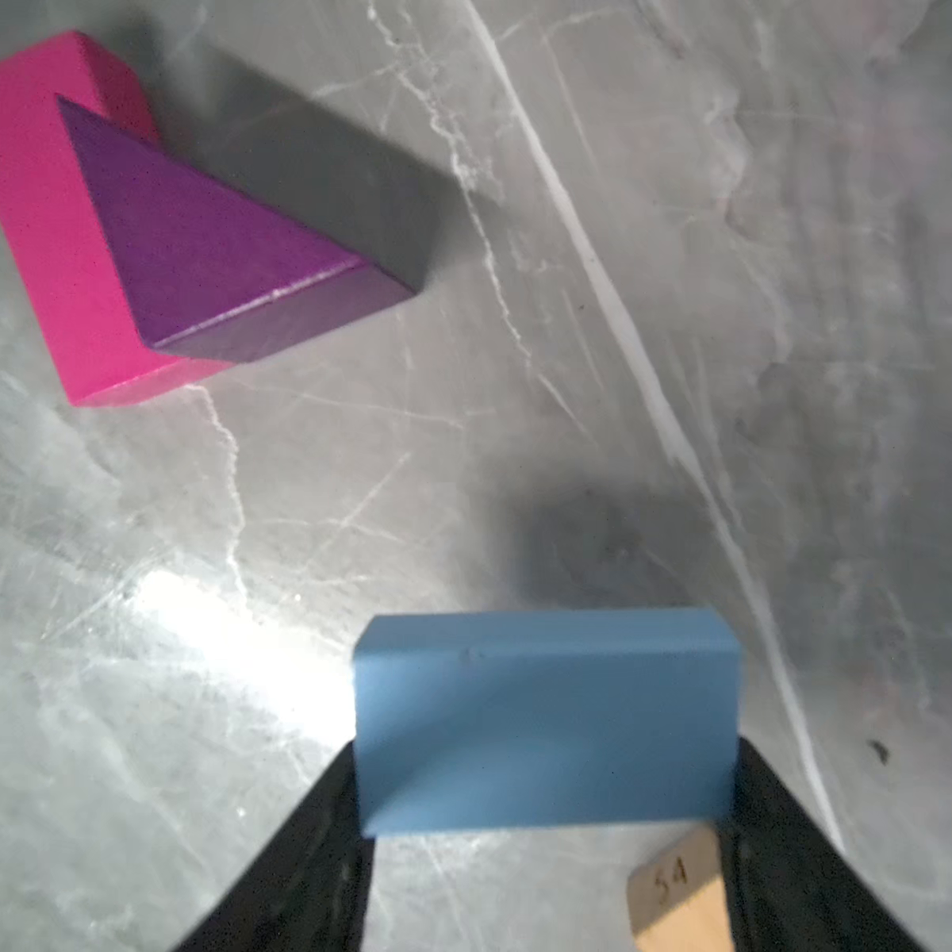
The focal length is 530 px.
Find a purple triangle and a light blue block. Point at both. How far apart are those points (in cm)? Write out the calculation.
Purple triangle: at (234, 282), depth ≈ 9.3 cm
Light blue block: at (531, 719), depth ≈ 8.1 cm
Gap in the image plane ≈ 8.3 cm
Depth gap = 9.3 − 8.1 = 1.2 cm
Distance = √(gap in the image plane² + depth gap²) = √(8.3² + 1.2²) = 8.4 cm
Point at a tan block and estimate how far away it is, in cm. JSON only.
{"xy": [678, 904], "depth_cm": 11.7}
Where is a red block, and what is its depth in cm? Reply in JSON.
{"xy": [107, 365], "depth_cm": 10.6}
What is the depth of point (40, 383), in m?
0.124
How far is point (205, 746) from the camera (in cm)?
13.2
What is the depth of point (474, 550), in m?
0.124
